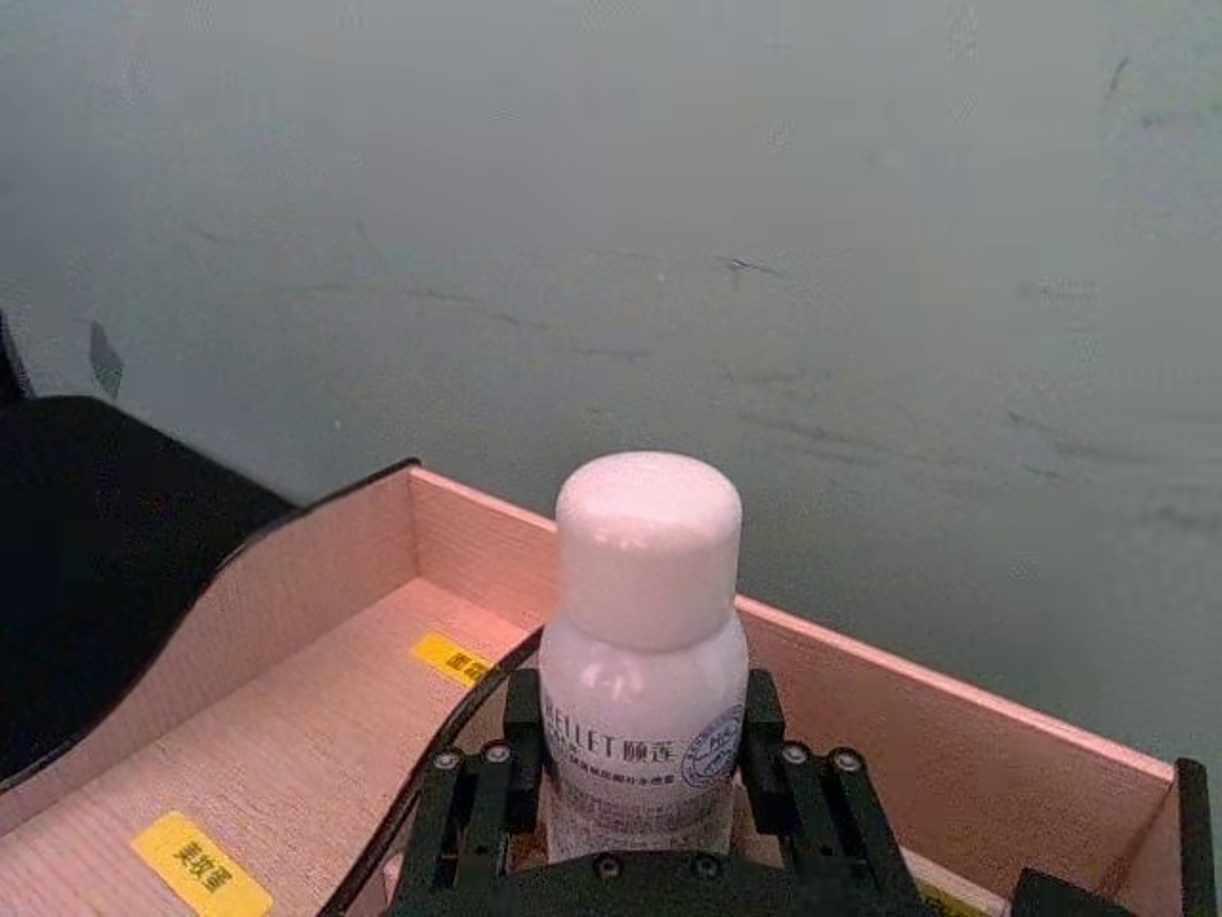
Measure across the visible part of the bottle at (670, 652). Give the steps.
Physical size ≈ 3.8 cm
Endpoints: (539, 659), (745, 649)
Size in the image = √((745 − 539)² + (659 − 649)²) = 206 px
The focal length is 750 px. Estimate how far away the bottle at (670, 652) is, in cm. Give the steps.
Depth = focal length × physical size / size in the image = 750 × 3.8 / 206 = 13.8 cm
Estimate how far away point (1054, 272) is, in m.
0.228
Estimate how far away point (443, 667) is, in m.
0.286
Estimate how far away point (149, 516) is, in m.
0.538
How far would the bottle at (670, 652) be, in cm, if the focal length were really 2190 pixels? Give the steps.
Depth = focal length × physical size / size in the image = 2190 × 3.8 / 206 = 40.4 cm
